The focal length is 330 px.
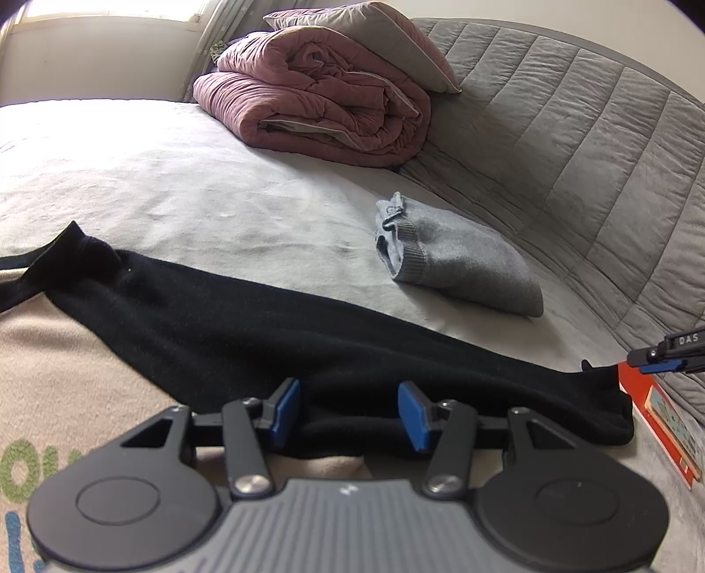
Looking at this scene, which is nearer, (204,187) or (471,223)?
(204,187)

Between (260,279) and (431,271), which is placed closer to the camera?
(260,279)

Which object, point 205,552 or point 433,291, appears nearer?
point 205,552

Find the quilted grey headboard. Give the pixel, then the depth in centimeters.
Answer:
(573, 132), 54.2 centimeters

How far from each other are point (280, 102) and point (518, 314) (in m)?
0.580

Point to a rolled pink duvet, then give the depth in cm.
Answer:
(317, 115), 62.5 cm

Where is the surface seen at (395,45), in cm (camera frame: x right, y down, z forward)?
(11.2, -61.8, 57.8)

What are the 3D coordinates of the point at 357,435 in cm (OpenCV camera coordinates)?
(0.4, 5.3, 13.4)

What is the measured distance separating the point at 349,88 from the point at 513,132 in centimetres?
40.6

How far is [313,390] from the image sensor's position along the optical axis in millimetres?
153

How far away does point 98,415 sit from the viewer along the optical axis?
9.9 centimetres

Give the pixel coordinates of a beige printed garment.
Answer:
[53, 388]

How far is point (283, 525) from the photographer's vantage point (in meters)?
0.049

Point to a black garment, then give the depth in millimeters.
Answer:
(264, 334), 162 millimeters

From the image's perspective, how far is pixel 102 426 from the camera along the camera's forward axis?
96mm

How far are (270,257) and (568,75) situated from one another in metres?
0.894

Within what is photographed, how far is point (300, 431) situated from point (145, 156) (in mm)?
427

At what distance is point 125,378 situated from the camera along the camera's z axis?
11.8 cm

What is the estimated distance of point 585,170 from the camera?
0.525 m

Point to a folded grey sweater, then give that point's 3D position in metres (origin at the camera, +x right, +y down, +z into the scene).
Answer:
[458,269], at (0.103, -0.039, 0.292)

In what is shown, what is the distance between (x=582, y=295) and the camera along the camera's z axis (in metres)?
0.503

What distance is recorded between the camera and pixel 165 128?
1.690 feet

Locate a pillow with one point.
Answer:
(375, 39)
